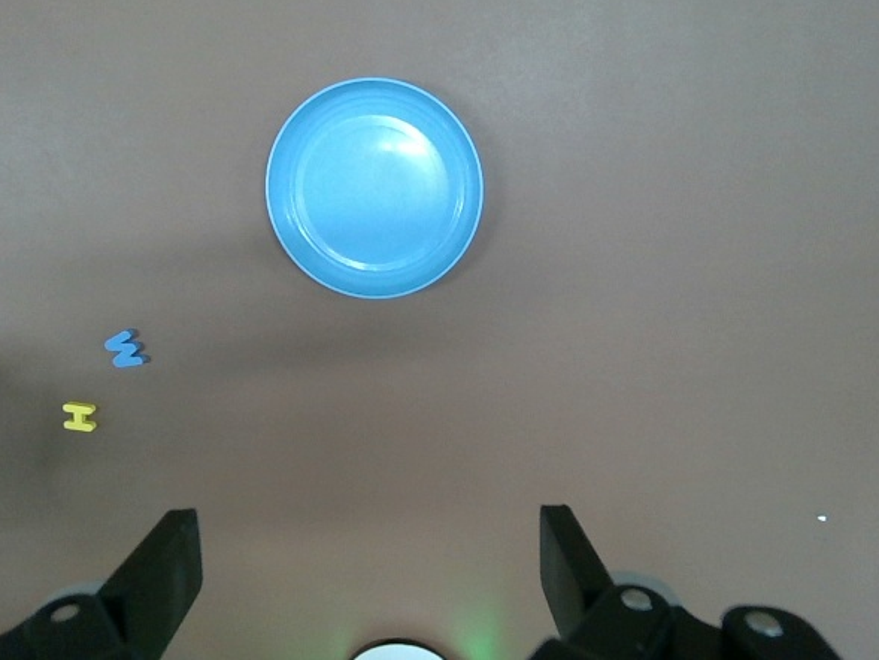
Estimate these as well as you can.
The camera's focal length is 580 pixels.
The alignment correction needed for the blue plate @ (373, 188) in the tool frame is 1.8 centimetres left and 12.3 centimetres up.
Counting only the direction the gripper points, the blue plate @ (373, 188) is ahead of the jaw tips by 39.3 centimetres.
